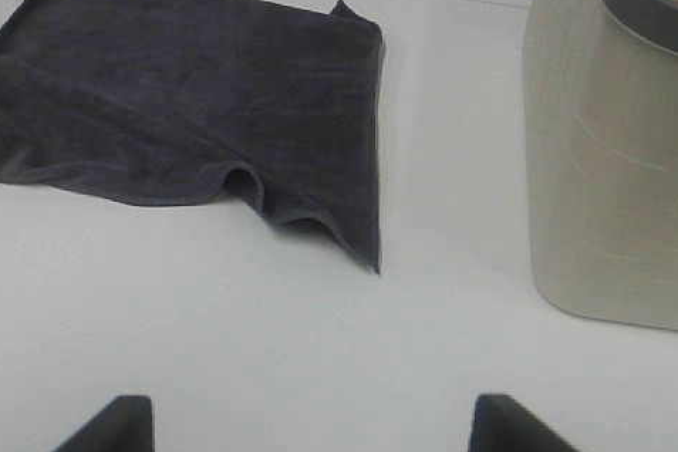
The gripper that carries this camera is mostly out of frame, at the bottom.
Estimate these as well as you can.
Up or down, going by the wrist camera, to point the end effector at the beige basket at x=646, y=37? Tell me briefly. Looks like up.
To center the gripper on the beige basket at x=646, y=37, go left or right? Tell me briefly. From what I can see, right.
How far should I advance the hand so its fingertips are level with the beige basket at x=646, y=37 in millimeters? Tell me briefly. About 208 mm.
